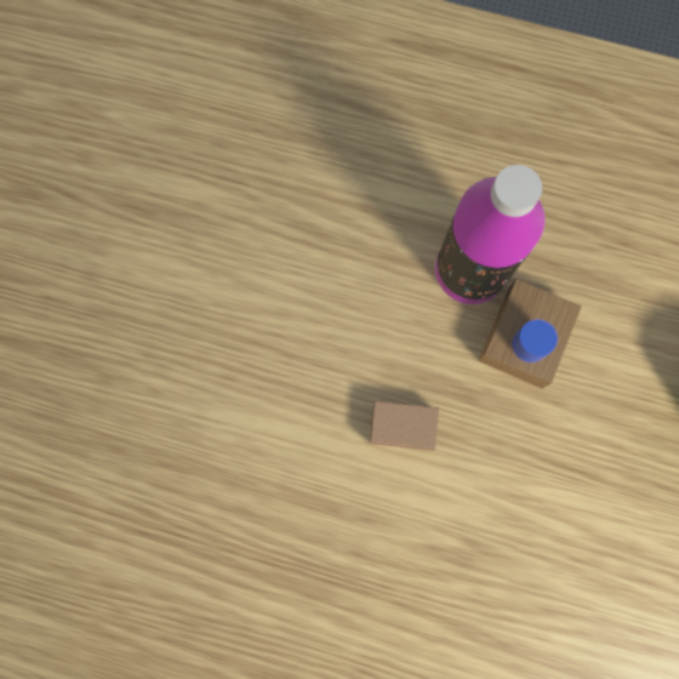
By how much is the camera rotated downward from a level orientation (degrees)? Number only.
78
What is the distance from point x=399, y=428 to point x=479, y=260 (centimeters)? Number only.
15.1
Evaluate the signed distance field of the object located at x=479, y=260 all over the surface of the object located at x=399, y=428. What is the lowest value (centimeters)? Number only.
9.6
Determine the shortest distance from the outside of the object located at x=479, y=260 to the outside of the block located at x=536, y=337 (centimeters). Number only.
0.4
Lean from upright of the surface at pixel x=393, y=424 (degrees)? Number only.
90
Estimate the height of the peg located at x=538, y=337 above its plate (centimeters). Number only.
2.8
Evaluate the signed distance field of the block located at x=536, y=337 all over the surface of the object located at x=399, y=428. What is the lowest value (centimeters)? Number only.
5.6
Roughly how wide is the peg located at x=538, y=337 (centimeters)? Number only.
2.9
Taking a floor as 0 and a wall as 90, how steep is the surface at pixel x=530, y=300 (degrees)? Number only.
0
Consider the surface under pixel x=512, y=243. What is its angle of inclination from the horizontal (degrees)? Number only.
63
